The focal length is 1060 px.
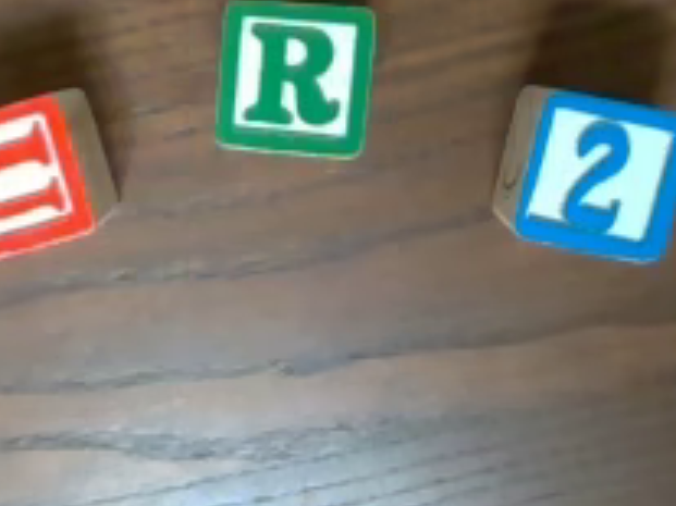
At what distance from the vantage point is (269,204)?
0.25 metres

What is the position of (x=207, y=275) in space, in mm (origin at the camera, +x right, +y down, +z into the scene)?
(-32, 5, 251)

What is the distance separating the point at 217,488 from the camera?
26.1 cm

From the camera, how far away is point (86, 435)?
0.26 meters

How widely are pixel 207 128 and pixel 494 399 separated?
93 mm

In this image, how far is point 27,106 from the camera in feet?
0.69

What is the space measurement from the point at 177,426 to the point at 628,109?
0.412ft

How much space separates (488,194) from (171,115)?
0.07 metres

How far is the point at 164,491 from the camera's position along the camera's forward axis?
261 mm

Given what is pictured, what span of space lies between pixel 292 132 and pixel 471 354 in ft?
0.25

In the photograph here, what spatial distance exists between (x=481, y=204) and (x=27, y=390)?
11.8cm

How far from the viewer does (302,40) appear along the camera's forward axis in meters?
0.21

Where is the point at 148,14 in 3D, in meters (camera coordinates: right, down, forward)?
(-0.044, -0.055, 0.239)

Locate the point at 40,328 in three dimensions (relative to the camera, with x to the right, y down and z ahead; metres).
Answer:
(-0.073, 0.018, 0.252)

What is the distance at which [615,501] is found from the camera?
264mm

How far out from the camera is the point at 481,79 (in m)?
0.24

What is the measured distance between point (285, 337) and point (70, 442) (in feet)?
0.20

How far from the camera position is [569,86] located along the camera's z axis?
0.802 ft
